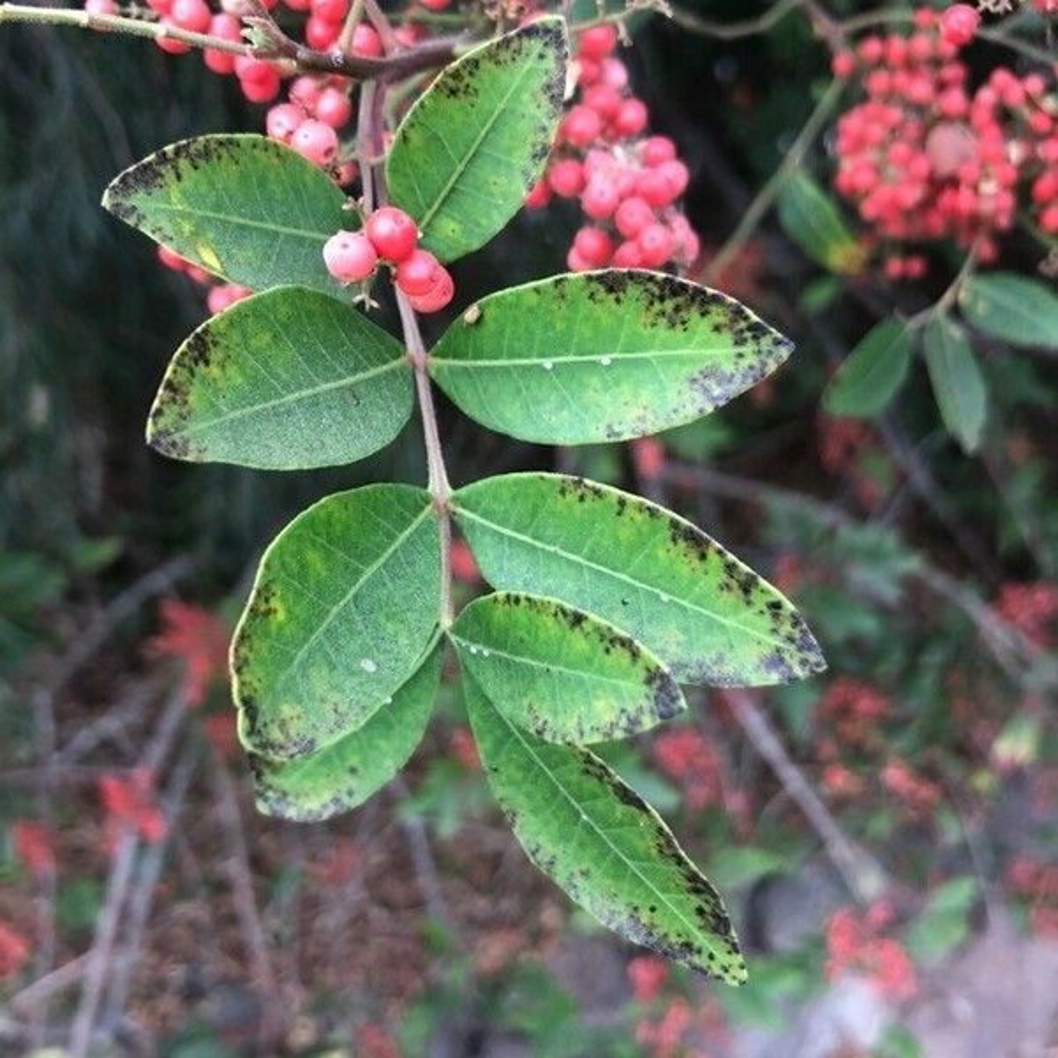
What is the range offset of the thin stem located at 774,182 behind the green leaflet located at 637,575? 126 mm behind.
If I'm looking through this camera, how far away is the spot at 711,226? It's roughly 447 mm from the lens.
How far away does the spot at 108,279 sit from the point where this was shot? Somewhere near 388 mm.
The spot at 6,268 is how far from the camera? Around 368 mm.
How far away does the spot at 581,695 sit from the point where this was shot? Its depth is about 201 mm.
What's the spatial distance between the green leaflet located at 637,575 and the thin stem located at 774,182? I'd say 145 mm.
